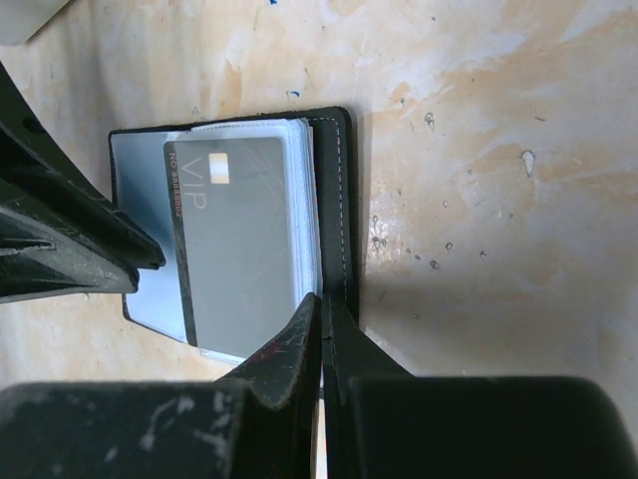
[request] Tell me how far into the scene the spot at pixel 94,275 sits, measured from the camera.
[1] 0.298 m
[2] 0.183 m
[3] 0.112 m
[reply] 2
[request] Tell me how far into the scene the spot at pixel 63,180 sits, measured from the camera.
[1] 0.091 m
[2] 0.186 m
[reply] 2
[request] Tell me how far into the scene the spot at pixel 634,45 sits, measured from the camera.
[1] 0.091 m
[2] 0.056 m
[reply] 1
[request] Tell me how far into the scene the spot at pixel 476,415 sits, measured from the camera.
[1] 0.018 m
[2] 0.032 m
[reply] 2
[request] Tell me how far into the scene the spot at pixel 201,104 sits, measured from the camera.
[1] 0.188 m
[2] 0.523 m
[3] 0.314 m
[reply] 1
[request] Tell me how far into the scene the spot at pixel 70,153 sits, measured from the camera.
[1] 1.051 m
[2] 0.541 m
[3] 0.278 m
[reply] 3
